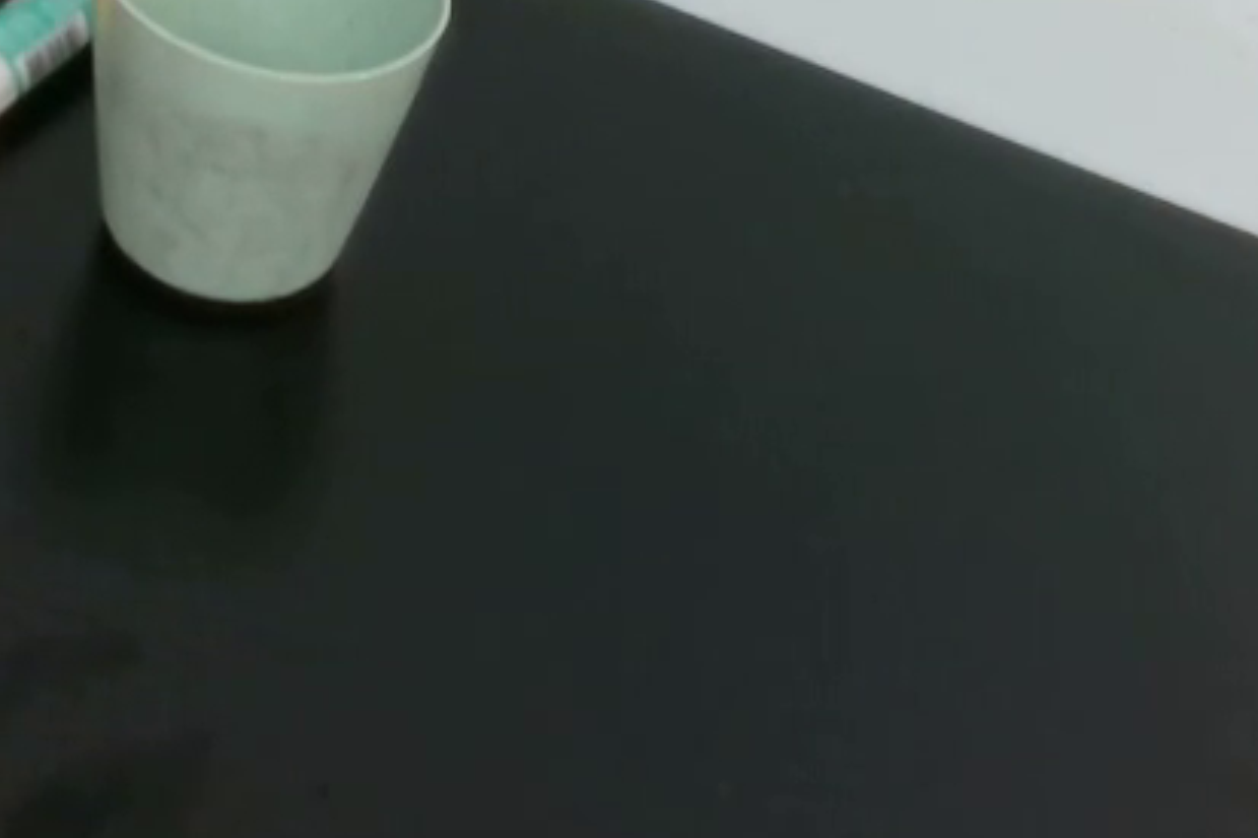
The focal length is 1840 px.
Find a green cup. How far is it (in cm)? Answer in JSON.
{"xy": [269, 1], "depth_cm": 47.7}
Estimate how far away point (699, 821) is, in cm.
42.0
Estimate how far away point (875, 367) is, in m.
0.547
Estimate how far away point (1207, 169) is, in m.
0.657
